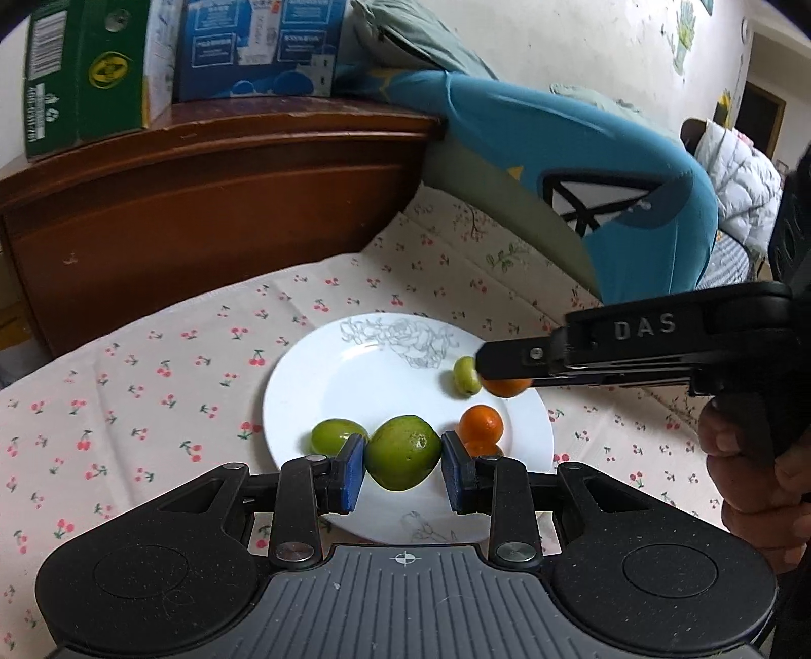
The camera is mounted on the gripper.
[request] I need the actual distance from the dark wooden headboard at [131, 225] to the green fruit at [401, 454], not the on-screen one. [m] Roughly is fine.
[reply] 0.31
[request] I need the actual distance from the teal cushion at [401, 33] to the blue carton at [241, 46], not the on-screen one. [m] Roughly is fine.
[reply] 0.23
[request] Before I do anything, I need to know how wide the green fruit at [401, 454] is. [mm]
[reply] 30
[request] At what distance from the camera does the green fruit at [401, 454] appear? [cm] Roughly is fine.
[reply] 14
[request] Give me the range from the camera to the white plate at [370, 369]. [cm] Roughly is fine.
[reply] 29
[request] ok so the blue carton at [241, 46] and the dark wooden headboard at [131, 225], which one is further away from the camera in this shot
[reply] blue carton
